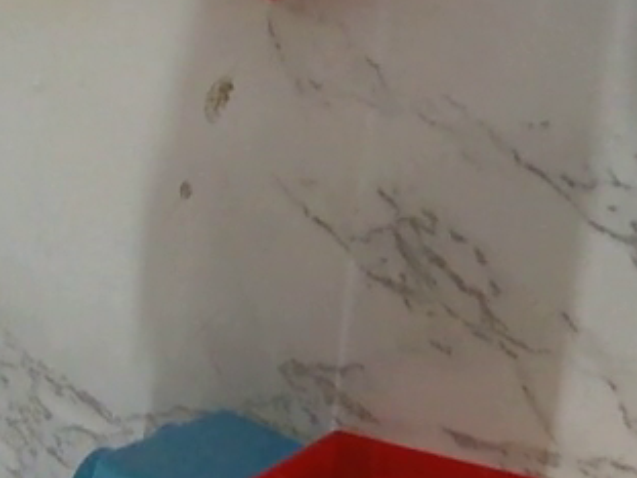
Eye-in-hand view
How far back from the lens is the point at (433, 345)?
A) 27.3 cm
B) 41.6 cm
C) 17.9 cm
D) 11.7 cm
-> D) 11.7 cm
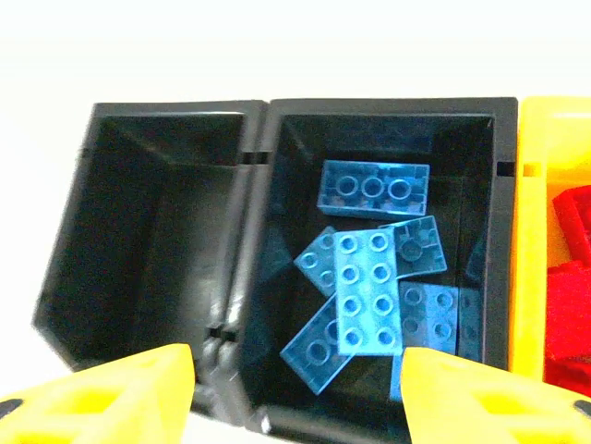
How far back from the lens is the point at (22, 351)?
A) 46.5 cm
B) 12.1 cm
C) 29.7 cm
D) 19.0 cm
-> C) 29.7 cm
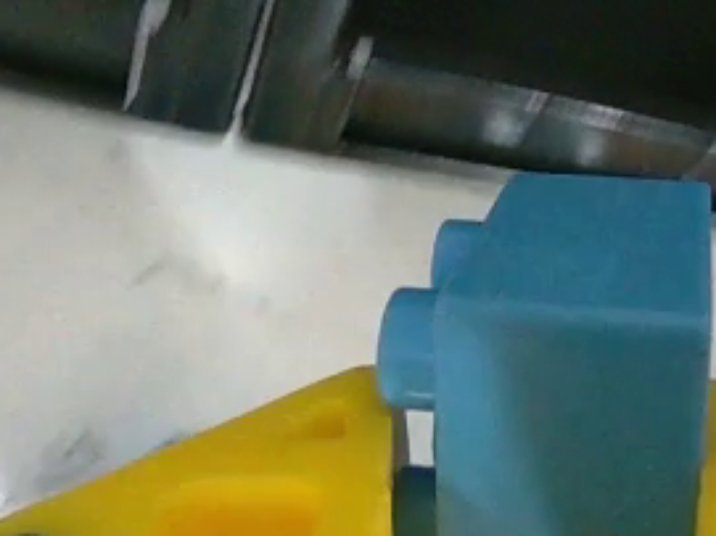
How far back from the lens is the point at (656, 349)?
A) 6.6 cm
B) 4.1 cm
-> A) 6.6 cm
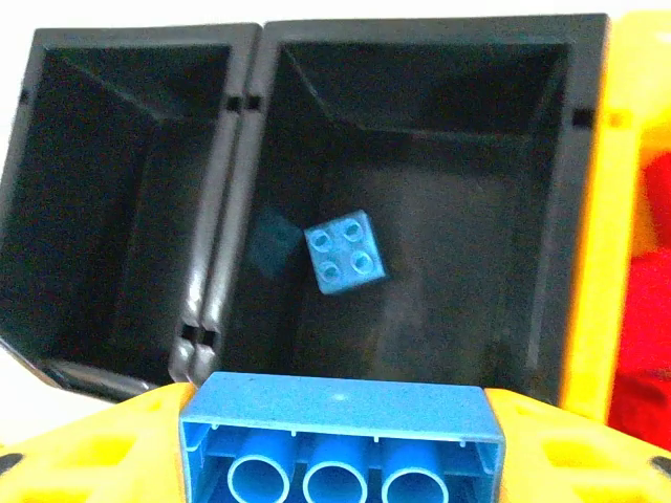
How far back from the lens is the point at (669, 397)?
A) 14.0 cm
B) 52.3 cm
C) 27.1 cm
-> A) 14.0 cm
